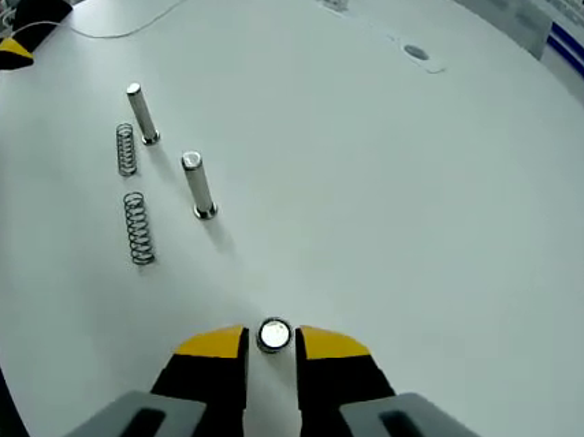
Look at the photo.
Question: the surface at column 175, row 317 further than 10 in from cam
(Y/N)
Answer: N

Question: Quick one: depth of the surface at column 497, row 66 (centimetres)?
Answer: 39.5 cm

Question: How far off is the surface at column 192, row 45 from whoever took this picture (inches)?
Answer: 11.9 in

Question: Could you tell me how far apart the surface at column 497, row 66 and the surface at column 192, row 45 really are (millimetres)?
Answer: 541 mm

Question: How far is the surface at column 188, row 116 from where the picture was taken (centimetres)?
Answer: 24.2 cm

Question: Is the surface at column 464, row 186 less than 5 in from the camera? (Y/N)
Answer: N

